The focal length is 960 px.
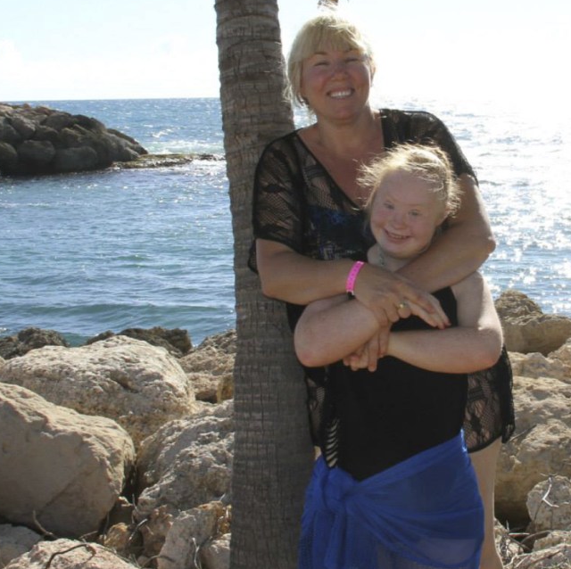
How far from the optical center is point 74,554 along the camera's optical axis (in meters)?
4.55

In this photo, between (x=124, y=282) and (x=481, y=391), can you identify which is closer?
(x=481, y=391)

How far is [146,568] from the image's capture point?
489 centimetres

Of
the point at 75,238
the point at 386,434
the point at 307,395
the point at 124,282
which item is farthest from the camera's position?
the point at 75,238

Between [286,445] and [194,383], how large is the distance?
16.5 ft

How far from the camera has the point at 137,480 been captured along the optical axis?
19.6 ft

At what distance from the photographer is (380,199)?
2839 mm

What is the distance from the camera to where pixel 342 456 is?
2.84 m

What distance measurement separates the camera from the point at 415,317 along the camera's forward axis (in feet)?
9.21

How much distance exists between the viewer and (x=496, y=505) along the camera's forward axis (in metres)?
5.44

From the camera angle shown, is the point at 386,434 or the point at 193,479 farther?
the point at 193,479

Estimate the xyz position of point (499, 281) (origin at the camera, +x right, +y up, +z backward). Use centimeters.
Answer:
(432, 6, -1933)

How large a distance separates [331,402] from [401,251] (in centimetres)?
50

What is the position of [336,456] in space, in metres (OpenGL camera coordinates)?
(0.15, -0.50, -2.86)

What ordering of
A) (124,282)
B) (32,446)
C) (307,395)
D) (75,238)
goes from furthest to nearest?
(75,238) > (124,282) > (32,446) > (307,395)

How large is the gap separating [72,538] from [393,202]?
10.6 feet

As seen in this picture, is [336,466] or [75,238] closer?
[336,466]

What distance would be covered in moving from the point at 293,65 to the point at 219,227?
2703 centimetres

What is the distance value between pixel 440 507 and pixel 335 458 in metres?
0.33

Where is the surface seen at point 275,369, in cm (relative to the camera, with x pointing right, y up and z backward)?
(-4, -31, -358)

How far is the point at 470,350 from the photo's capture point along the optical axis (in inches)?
108

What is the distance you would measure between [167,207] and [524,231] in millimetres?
14389

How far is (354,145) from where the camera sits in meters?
3.12
